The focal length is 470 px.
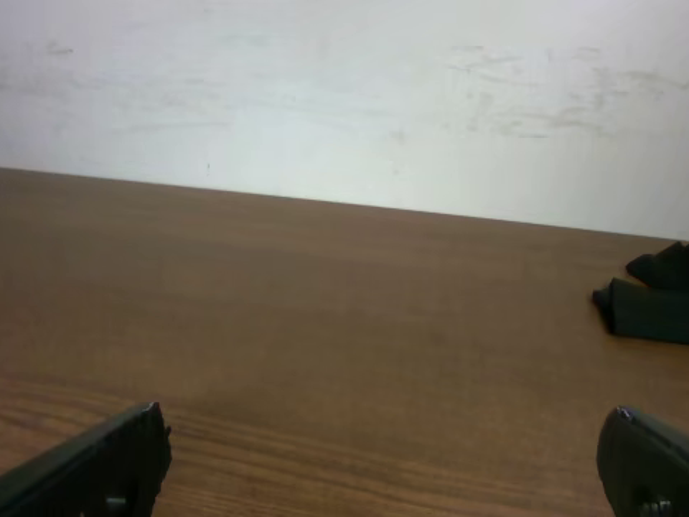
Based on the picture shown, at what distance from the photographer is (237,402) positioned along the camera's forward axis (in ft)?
1.084

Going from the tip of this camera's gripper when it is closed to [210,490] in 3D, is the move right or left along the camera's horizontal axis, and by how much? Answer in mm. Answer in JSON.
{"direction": "left", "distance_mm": 84}

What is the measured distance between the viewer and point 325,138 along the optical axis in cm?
61.3

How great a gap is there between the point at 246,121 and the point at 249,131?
0.013 meters

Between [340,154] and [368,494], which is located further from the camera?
[340,154]

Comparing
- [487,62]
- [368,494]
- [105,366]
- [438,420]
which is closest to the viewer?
[368,494]

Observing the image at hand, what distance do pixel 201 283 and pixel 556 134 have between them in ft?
1.443

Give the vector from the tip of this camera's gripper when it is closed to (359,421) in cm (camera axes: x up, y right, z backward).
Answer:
(-7.5, 0.3, -22.0)

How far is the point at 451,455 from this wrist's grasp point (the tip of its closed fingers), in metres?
0.222

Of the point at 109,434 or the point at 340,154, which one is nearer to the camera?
the point at 109,434

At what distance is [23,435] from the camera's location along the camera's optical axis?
30.8cm

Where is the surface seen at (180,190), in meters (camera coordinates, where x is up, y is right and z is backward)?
(0.096, -0.229, -0.674)

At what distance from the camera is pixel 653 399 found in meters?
0.326

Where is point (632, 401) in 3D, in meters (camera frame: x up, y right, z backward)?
(-0.105, 0.212, -0.325)

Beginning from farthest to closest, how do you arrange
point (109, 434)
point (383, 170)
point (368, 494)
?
point (383, 170), point (368, 494), point (109, 434)

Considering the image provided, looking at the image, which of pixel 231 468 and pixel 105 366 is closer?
pixel 231 468

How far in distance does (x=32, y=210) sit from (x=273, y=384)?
17.90 inches

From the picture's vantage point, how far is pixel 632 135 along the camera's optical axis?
52.5 centimetres

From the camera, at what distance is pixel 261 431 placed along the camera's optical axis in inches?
12.10

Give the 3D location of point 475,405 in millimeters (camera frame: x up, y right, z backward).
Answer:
(-105, 94, -324)

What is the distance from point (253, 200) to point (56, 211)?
9.39 inches

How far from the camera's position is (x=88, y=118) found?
2.219 feet

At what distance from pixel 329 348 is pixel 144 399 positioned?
0.137 m

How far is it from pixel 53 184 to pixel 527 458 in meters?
0.698

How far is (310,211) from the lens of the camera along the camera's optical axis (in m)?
0.616

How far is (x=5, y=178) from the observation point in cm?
70.5

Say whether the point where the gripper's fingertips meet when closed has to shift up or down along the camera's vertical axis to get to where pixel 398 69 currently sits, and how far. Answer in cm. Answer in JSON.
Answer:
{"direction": "up", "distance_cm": 26.1}
